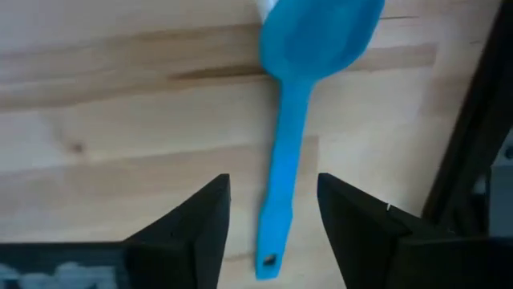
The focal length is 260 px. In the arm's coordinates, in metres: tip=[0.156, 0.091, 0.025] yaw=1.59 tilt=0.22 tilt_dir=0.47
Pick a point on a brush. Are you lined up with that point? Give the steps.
Brush: pixel (296, 112)
Where the gripper would land: (268, 142)
Error right in the picture ≈ 0.013 m
Error up in the picture ≈ 0.018 m
Picture right, in the arm's axes = (cos(yaw), sin(yaw)) = (cos(1.59), sin(1.59)) = (-0.019, 1.000)
Picture up, in the arm's axes = (-sin(yaw), cos(yaw)) = (-1.000, -0.019)
Move = error right × picture right + error up × picture up = 0.013 × (-0.019, 1.000) + 0.018 × (-1.000, -0.019) = (-0.018, 0.013) m
Target = tip + move = (0.156, 0.091) + (-0.018, 0.013) = (0.138, 0.104) m
Distance to move = √((-0.018)² + 0.013²) = 0.022 m
Lined up (within 0.02 m)? 0.022 ≥ 0.02, so no
